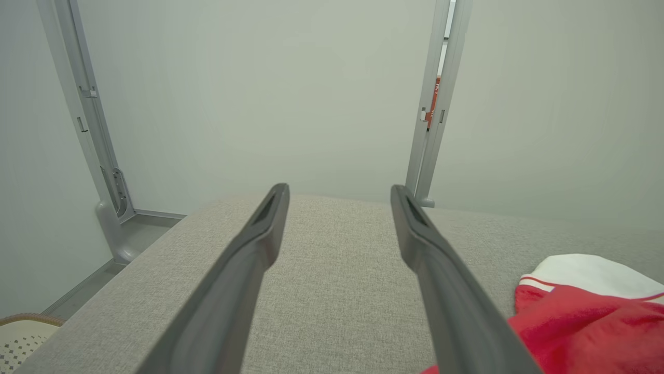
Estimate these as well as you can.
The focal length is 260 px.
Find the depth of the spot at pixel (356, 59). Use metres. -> 0.647 metres.
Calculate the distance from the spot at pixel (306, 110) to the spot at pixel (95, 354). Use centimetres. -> 62.8 centimetres.
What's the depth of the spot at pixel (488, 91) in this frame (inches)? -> 24.9 inches.
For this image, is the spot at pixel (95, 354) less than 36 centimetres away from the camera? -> Yes.
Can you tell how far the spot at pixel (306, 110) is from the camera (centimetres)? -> 71.5 centimetres.
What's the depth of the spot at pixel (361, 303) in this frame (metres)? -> 0.263 metres.
